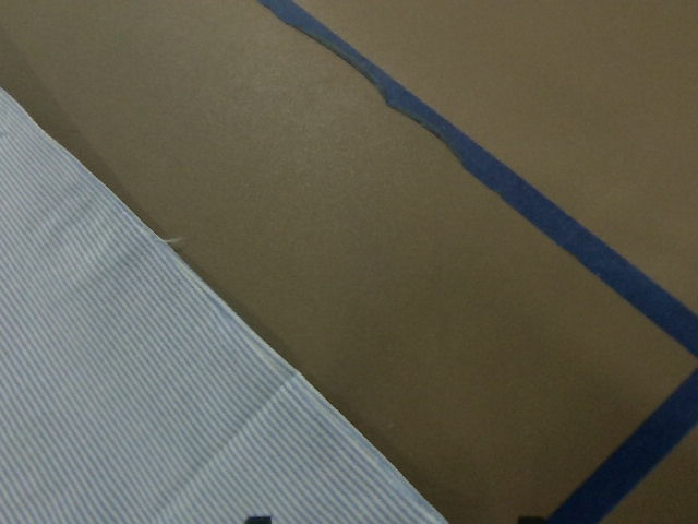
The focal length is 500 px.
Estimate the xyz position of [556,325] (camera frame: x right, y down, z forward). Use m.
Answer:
(0.066, 0.021, 0.163)

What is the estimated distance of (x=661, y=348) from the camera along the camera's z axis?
0.502 feet

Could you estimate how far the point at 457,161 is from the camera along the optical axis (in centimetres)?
18.5

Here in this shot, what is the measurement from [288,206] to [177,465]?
104mm

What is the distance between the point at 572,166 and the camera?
0.173 m

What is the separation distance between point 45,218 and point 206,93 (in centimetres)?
9.2

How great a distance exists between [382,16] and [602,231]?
12.3cm

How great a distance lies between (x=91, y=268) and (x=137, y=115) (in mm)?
73

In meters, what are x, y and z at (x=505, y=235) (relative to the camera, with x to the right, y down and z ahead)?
(0.053, -0.009, 0.174)

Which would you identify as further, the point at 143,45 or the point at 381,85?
the point at 143,45

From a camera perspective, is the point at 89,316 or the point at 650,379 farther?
the point at 89,316

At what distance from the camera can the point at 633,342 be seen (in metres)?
0.156

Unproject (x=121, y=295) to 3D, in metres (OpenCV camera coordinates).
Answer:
(-0.094, 0.014, 0.207)

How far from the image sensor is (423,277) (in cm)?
17.8

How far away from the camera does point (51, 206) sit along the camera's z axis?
0.746 ft

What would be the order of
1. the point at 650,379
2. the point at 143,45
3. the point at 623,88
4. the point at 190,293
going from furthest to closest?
the point at 143,45 → the point at 190,293 → the point at 623,88 → the point at 650,379

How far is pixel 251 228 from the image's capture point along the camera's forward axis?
0.201 metres

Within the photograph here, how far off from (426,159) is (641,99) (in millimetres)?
75

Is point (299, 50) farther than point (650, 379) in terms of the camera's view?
Yes

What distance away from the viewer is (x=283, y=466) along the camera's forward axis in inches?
6.82

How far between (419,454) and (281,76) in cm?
15.9

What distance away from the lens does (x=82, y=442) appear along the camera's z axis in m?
0.195

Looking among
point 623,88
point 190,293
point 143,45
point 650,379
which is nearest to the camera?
point 650,379
